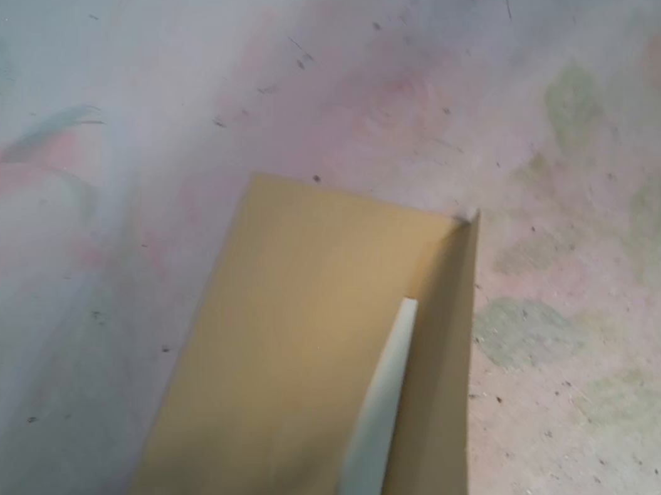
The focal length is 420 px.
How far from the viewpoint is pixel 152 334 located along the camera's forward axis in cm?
20.8

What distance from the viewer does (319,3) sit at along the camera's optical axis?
26.7 centimetres

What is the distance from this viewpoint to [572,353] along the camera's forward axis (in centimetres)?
16.2

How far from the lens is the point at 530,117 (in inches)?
8.27

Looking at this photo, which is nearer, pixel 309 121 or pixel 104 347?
pixel 104 347

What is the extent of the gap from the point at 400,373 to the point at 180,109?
18.0 centimetres

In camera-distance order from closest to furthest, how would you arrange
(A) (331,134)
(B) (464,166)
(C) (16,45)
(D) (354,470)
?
(D) (354,470)
(B) (464,166)
(A) (331,134)
(C) (16,45)

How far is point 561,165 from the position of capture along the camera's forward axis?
19.6 centimetres

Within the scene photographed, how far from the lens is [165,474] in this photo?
18.1cm

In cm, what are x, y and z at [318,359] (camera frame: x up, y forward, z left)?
(-4.7, 18.5, 0.4)

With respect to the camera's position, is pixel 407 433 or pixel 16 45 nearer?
pixel 407 433

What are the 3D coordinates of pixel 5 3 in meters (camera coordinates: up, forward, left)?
(0.135, 0.313, 0.189)

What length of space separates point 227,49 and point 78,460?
0.683 ft

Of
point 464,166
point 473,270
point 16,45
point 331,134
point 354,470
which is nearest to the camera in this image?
point 354,470

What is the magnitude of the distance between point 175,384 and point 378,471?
0.315 feet

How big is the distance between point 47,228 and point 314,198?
13.5 centimetres

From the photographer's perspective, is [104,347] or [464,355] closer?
[464,355]

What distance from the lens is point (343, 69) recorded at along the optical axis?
245mm

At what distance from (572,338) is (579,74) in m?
0.135

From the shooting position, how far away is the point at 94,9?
298mm

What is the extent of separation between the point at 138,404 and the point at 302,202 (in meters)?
0.111

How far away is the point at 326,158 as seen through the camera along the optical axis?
22.5 centimetres

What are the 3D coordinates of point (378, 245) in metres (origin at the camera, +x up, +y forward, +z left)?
(0.000, 0.200, -0.024)
